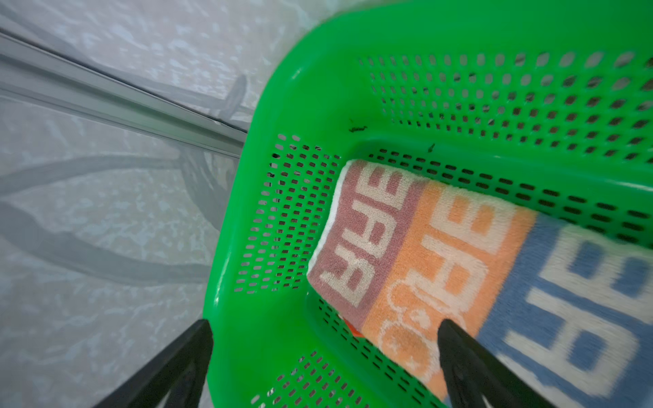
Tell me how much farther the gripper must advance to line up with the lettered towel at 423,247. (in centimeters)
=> 7.1 centimeters
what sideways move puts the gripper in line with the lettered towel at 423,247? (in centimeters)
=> 7.2 centimeters right
